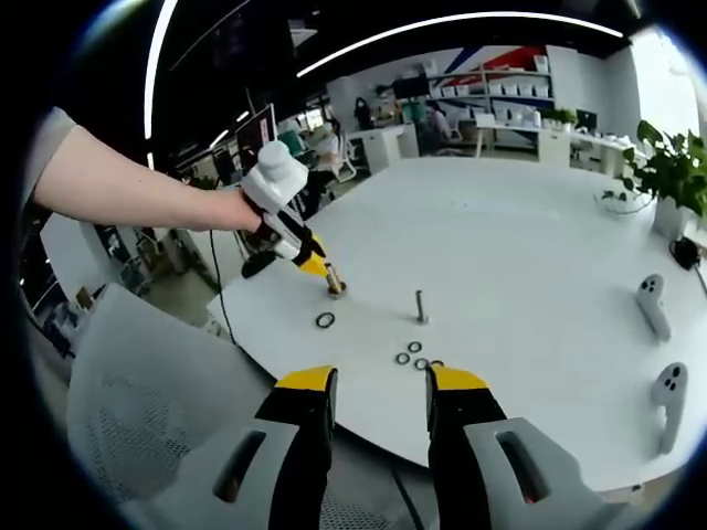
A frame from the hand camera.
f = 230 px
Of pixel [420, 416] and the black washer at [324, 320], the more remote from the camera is the black washer at [324, 320].
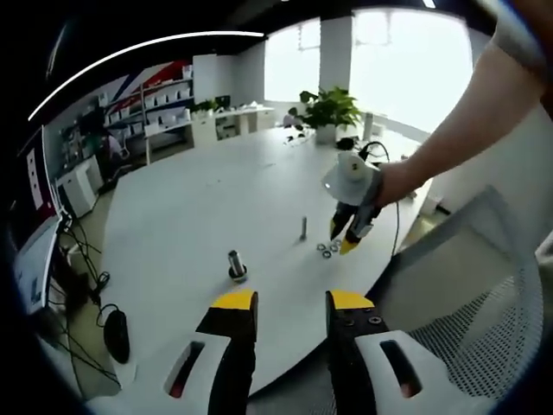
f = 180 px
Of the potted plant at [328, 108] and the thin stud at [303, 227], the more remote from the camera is the potted plant.
